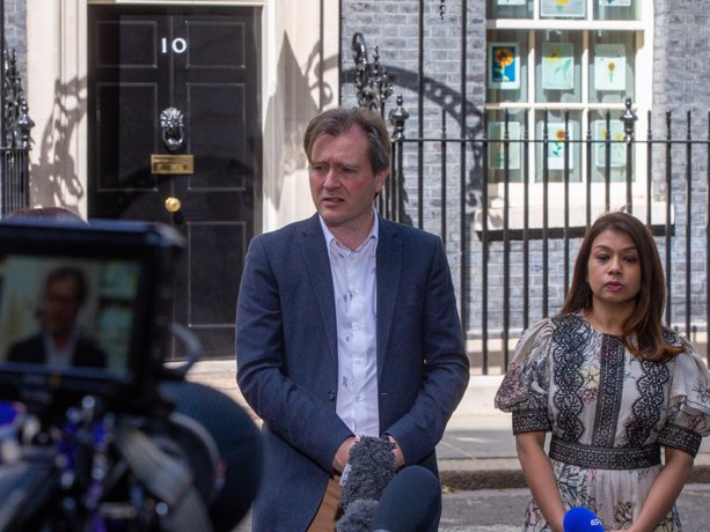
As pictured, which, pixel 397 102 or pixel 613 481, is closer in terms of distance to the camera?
pixel 613 481

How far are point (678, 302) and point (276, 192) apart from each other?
119 inches

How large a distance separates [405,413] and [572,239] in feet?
22.1

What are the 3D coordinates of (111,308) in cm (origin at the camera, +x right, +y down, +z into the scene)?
(-15, 3, 84)

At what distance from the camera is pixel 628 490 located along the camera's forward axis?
369 centimetres

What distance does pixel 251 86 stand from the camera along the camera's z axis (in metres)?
9.71

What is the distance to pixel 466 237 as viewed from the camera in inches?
387

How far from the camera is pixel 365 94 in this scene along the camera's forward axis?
889 cm

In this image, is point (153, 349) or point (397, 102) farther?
point (397, 102)

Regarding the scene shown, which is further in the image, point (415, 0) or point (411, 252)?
point (415, 0)

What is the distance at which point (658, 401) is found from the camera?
3717mm

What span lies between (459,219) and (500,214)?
11.6 inches

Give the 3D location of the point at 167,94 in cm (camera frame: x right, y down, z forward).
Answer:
(-129, -118, 957)

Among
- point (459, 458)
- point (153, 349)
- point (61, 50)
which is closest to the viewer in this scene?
point (153, 349)

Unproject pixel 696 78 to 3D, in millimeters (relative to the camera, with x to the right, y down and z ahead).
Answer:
(2483, -1368, 10129)

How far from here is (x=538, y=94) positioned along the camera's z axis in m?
10.2

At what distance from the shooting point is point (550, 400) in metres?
3.78

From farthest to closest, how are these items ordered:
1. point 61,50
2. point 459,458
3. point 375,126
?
point 61,50 > point 459,458 > point 375,126

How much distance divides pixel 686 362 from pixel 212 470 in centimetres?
301

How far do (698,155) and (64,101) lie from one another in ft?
14.9

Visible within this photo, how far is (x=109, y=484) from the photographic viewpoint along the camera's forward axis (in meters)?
0.82

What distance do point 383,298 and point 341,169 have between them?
1.13 ft

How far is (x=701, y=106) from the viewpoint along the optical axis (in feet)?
33.3
